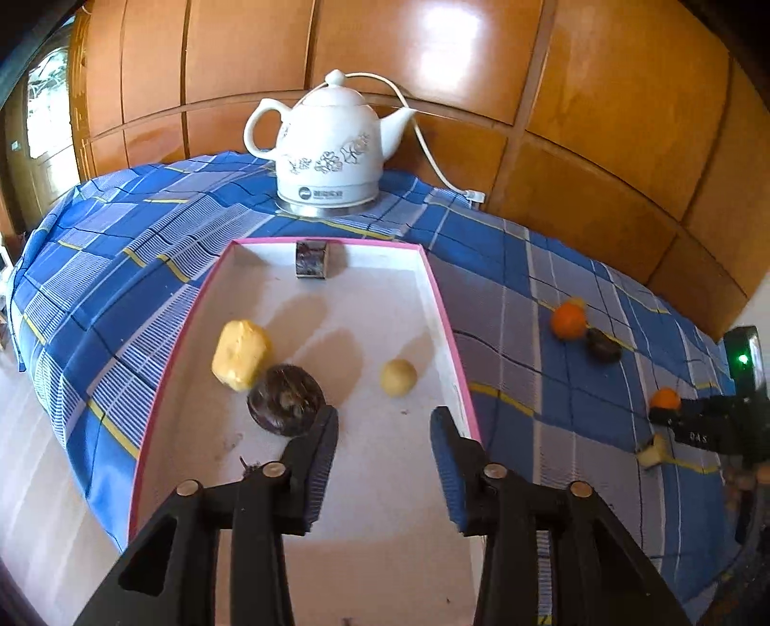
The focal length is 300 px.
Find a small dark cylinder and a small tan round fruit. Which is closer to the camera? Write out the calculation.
Small dark cylinder: pixel (312, 259), depth ~ 24.0 cm
Small tan round fruit: pixel (398, 377), depth ~ 18.4 cm
Comparison: 18.4 < 24.0
Closer to the camera: small tan round fruit
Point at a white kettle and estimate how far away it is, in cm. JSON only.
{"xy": [330, 145], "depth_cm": 29.1}
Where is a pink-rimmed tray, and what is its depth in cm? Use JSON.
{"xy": [393, 313], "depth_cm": 24.7}
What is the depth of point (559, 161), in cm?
36.7
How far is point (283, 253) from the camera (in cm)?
26.5
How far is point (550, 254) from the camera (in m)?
0.398
